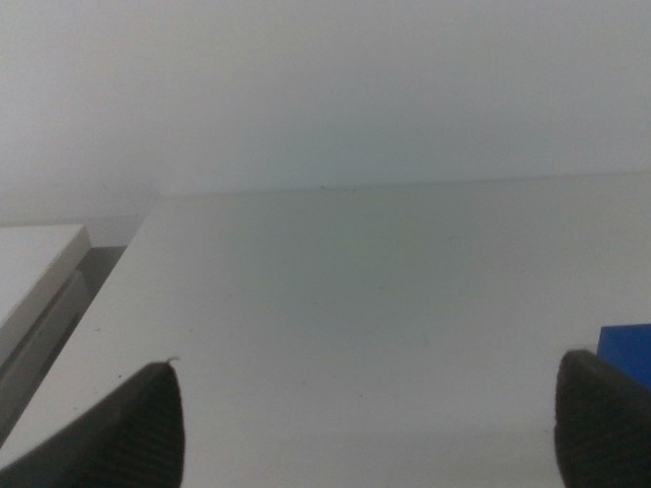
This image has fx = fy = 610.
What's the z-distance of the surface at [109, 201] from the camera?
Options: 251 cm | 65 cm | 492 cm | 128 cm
65 cm
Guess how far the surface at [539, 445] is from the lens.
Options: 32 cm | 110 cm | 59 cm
32 cm
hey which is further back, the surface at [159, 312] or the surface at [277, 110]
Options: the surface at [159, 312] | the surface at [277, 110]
the surface at [277, 110]
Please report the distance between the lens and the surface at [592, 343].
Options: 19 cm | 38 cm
38 cm
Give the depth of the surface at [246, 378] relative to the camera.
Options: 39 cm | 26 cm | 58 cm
39 cm
